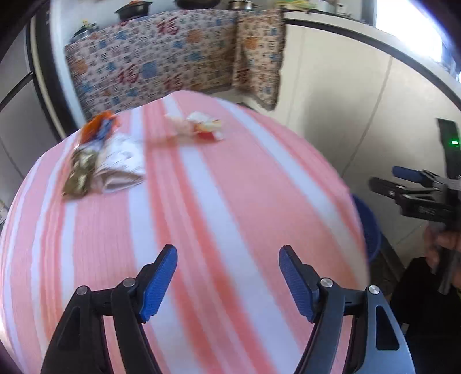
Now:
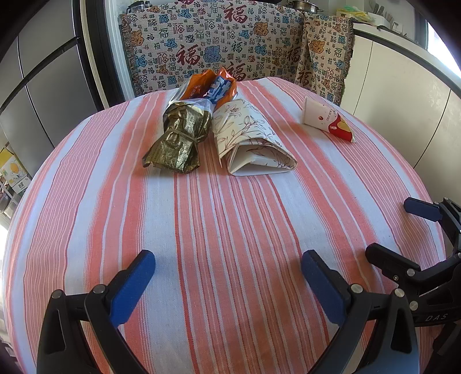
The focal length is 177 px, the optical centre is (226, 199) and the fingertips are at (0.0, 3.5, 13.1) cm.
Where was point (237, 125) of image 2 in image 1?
[99, 160]
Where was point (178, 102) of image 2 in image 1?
[75, 149]
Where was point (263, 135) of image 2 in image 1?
[108, 165]
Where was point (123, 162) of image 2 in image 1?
[57, 193]
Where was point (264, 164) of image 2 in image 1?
[120, 182]
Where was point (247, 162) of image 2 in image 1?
[108, 184]
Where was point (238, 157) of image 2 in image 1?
[103, 181]
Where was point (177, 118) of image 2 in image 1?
[76, 160]
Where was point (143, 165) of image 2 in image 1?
[62, 195]
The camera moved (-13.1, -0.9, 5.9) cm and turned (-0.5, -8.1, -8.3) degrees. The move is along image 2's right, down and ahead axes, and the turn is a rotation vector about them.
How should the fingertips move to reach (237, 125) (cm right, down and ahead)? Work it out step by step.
Same point in image 1: (99, 160)
Lens distortion: too large to triangulate
Depth by eye ≈ 13.7 cm
Right of the camera ≈ 0.9 cm
Down from the camera ≈ -6.1 cm
From the fingertips = (right, down, depth) - fingertips = (0.9, -6.1, 13.7) - (0.0, 3.5, 13.1) = (0.9, -9.6, 0.6) cm
Between the fingers? no
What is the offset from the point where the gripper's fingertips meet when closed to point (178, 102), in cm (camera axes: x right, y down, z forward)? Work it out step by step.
Same point in image 1: (75, 149)
Lens distortion: too large to triangulate
Depth by eye ≈ 14.9 cm
Right of the camera ≈ -4.6 cm
Down from the camera ≈ -9.5 cm
From the fingertips = (right, down, depth) - fingertips = (-4.6, -9.5, 14.9) - (0.0, 3.5, 13.1) = (-4.6, -13.0, 1.8) cm
Between the fingers? no
